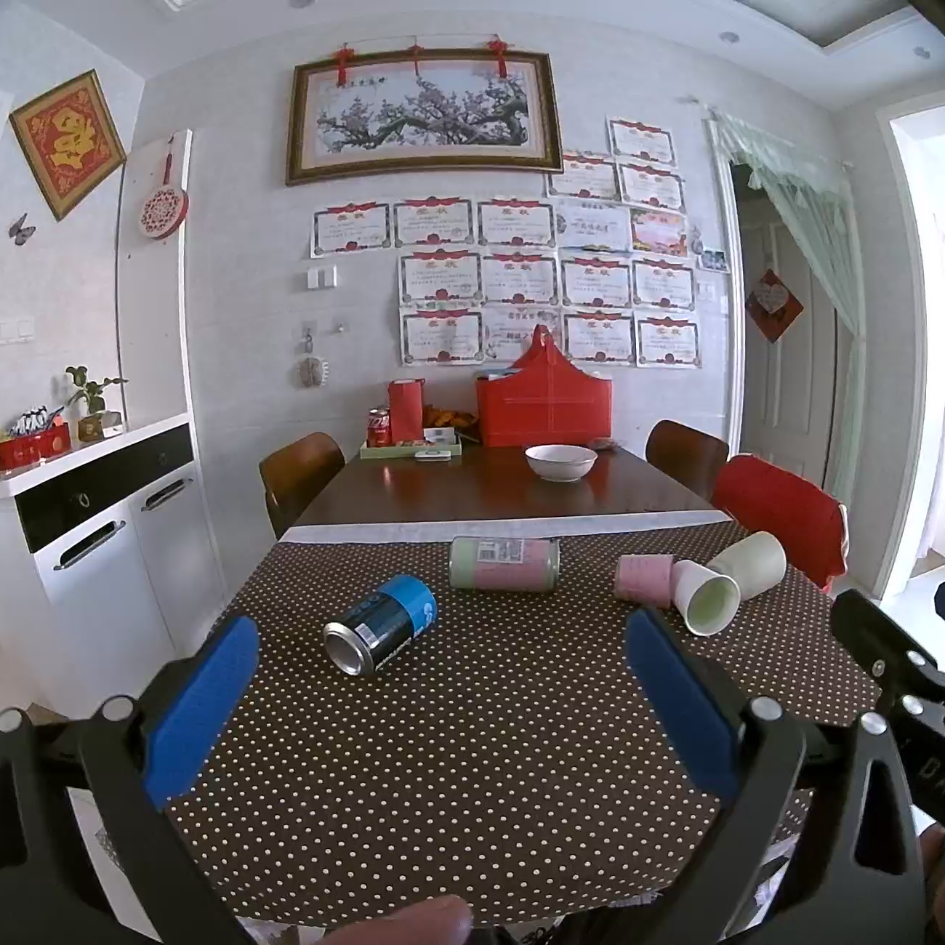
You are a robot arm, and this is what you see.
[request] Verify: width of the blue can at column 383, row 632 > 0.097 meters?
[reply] No.
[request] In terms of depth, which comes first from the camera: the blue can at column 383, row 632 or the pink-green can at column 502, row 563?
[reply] Between the blue can at column 383, row 632 and the pink-green can at column 502, row 563, the one closer to the camera is the blue can.
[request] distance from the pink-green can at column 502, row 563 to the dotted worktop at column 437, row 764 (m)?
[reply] A string stretched from the pink-green can at column 502, row 563 to the dotted worktop would measure 0.275 meters.
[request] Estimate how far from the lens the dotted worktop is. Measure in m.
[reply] The dotted worktop is at a depth of 0.313 meters.
